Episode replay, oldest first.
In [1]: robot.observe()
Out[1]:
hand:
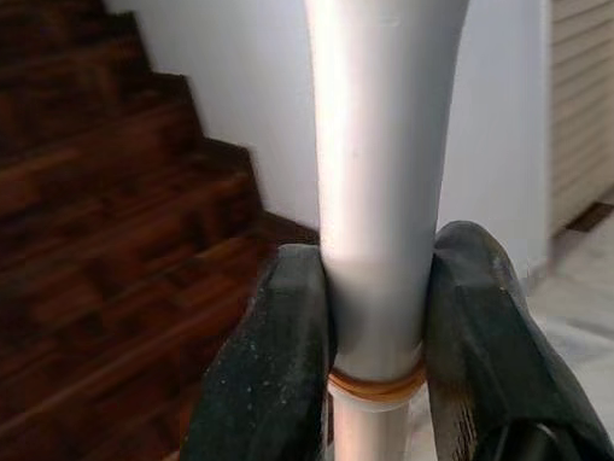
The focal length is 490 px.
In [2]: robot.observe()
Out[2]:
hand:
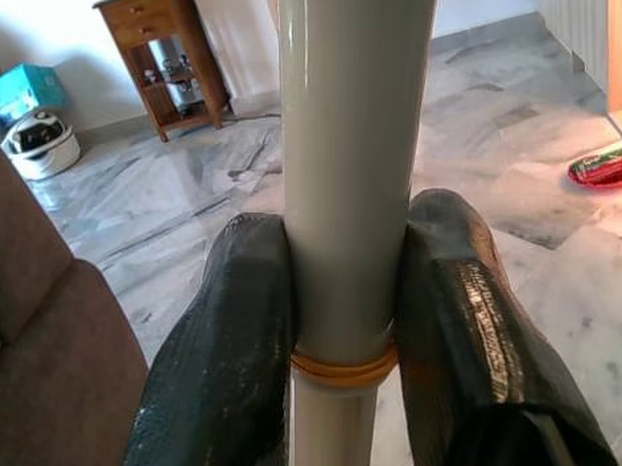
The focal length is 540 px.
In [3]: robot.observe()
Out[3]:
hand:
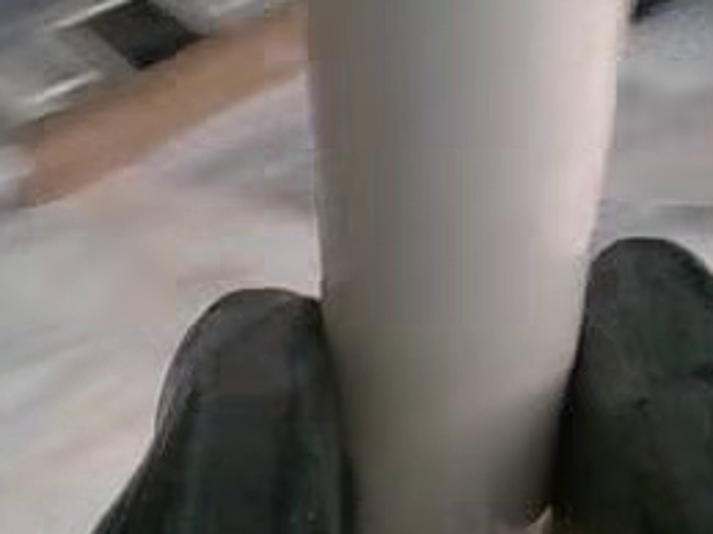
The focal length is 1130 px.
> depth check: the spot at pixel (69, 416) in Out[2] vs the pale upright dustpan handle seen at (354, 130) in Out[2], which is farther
spot at pixel (69, 416) in Out[2]
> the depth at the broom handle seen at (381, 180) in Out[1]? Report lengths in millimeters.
74
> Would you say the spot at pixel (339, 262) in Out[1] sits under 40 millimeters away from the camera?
No.
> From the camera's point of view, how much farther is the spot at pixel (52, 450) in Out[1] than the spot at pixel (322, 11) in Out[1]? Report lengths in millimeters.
849
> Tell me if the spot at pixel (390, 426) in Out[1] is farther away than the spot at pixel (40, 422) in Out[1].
No.
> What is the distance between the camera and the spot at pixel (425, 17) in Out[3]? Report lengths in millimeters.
66
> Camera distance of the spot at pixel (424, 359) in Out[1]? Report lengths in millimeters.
95
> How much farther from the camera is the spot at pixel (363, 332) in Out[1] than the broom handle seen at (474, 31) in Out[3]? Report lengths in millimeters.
23
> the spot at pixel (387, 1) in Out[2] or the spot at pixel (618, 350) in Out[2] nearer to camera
spot at pixel (387, 1) in Out[2]
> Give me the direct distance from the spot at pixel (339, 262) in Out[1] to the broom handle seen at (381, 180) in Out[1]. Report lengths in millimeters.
18
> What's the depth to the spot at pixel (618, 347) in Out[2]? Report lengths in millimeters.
959
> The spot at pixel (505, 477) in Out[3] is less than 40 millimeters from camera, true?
No.
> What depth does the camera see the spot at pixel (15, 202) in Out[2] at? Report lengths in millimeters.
804
